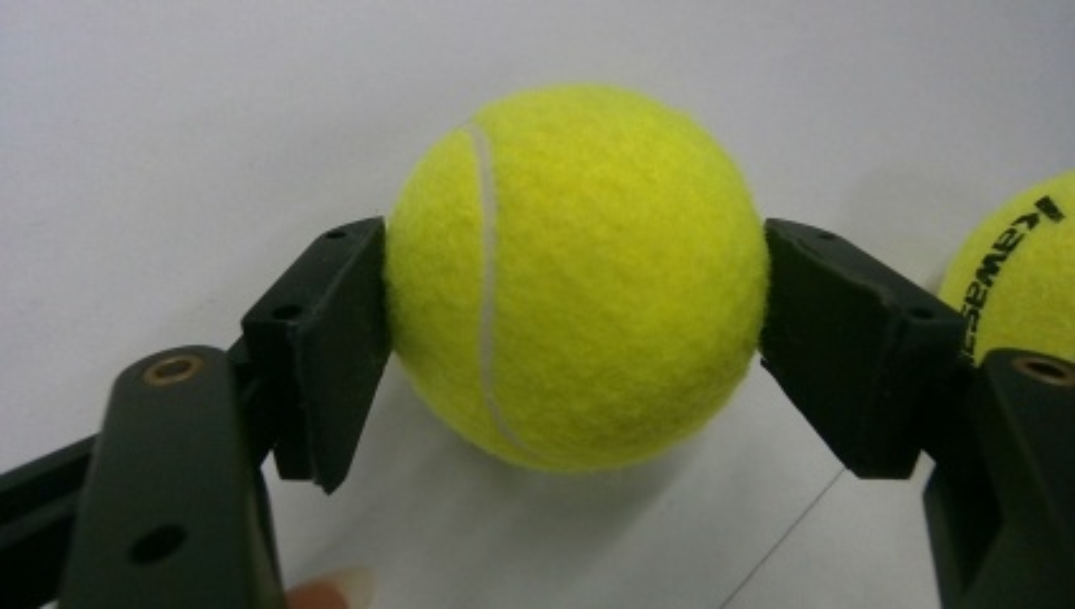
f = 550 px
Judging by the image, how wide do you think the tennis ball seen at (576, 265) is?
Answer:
around 6.5cm
